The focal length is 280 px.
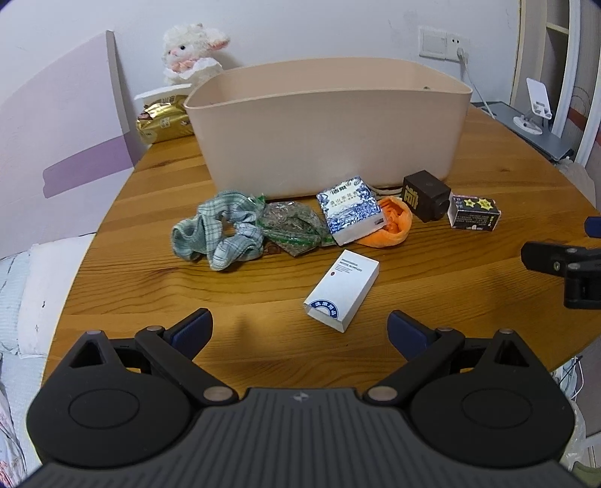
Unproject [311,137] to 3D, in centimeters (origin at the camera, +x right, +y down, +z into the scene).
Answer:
(0.9, -9.5, 23.9)

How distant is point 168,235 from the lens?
28.0cm

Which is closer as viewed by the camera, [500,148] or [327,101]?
[327,101]

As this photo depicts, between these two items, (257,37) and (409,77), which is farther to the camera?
(257,37)

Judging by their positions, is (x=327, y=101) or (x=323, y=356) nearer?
(x=323, y=356)

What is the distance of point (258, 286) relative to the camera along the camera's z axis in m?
0.225

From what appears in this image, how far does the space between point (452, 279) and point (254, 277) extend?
168 mm

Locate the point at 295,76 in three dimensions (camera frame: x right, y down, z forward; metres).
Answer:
(-0.009, -0.250, 0.365)

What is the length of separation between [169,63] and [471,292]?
663 mm

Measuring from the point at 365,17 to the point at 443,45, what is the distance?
0.244 m

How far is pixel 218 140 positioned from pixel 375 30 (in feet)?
2.002

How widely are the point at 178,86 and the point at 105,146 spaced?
0.312 meters

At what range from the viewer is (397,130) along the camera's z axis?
237 millimetres

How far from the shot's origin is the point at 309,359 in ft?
0.586

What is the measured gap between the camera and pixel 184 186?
347 millimetres

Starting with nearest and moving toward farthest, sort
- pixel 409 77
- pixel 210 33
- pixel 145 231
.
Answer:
pixel 145 231, pixel 409 77, pixel 210 33

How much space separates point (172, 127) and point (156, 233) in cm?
28.3

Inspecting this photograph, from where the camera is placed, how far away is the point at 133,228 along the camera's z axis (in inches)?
11.70

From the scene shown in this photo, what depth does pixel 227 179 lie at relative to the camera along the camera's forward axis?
271 mm

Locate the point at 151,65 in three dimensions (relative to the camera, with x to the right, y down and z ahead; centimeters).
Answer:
(-38.3, -45.8, 53.2)

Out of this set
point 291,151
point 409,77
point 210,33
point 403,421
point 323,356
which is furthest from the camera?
point 210,33

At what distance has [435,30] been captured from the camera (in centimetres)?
53.5

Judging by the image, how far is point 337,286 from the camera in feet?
0.657
